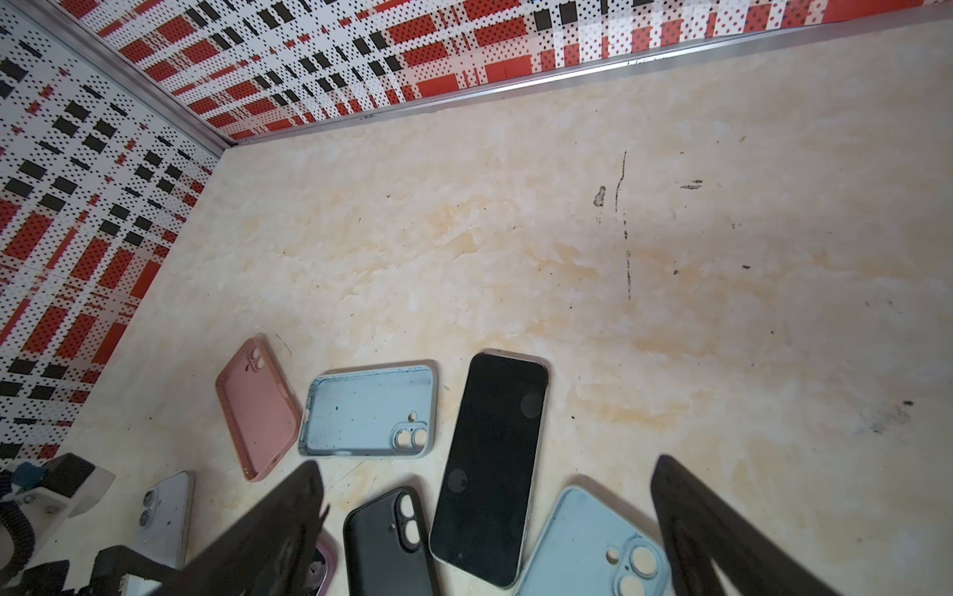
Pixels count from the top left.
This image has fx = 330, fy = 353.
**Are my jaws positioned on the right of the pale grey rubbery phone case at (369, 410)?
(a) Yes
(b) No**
(a) Yes

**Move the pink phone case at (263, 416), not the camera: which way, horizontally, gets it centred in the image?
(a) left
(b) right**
(b) right

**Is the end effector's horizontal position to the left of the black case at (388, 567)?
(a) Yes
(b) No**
(b) No

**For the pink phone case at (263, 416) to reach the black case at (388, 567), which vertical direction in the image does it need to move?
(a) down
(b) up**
(a) down

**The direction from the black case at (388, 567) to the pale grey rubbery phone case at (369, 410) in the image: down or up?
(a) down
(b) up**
(b) up

